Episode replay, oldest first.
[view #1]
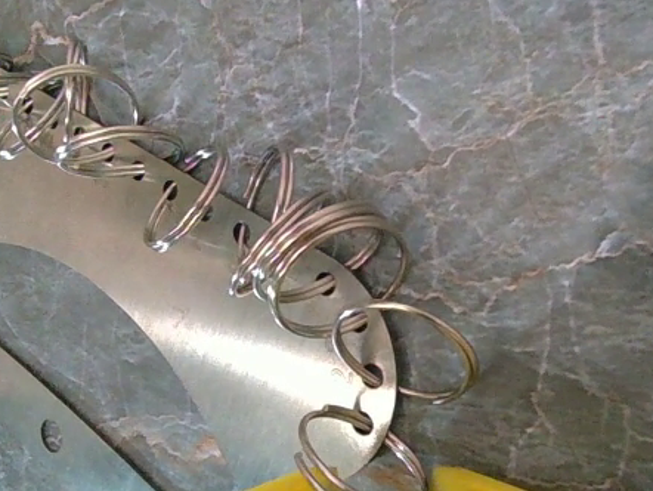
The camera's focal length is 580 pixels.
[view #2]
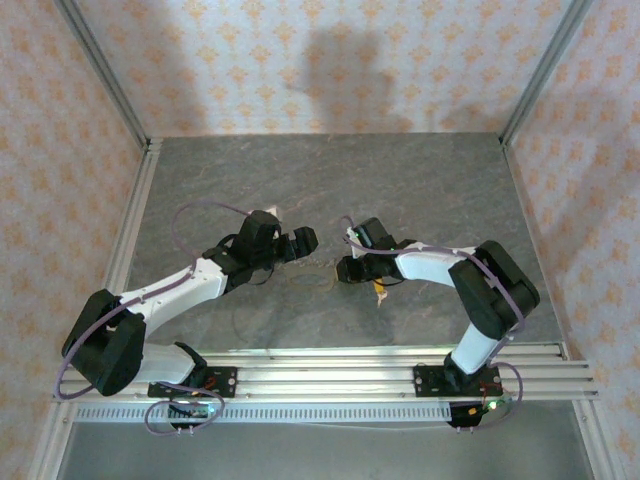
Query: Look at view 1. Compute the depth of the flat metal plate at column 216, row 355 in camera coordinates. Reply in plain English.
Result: Measured from the camera, the flat metal plate at column 216, row 355 is 11.4 cm away.
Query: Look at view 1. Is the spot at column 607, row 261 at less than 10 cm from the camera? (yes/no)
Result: Yes
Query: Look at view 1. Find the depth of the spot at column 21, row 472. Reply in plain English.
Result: The camera is separated from the spot at column 21, row 472 by 15.2 cm.
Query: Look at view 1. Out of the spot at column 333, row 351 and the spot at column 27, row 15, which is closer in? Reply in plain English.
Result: Between the spot at column 27, row 15 and the spot at column 333, row 351, the nearer to the camera turns out to be the spot at column 333, row 351.
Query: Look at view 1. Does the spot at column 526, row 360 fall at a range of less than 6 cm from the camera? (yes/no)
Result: No
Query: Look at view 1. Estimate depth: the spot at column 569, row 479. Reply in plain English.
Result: Measured from the camera, the spot at column 569, row 479 is 8.0 cm away.
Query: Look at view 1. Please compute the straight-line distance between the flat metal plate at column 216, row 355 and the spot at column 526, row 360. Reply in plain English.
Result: As the crow flies, the flat metal plate at column 216, row 355 to the spot at column 526, row 360 is 6.0 cm.
